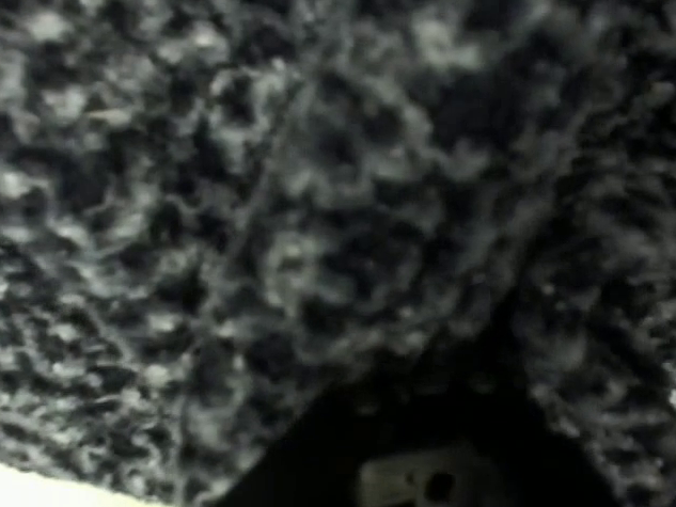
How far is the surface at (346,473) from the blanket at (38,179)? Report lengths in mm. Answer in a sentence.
The distance from the surface at (346,473) to the blanket at (38,179) is 76 mm.

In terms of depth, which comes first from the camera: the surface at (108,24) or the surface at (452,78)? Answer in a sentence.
From the camera's viewpoint, the closer of the surface at (108,24) and the surface at (452,78) is the surface at (452,78).

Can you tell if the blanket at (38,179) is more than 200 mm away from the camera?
no

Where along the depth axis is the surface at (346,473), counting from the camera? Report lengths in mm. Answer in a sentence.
The distance from the camera to the surface at (346,473) is 104 mm.

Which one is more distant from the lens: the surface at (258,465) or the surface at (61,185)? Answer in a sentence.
Seen from the camera, of the surface at (258,465) and the surface at (61,185) the further one is the surface at (61,185).

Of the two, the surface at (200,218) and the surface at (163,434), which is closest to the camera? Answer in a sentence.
Out of the surface at (200,218) and the surface at (163,434), closest to the camera is the surface at (200,218).

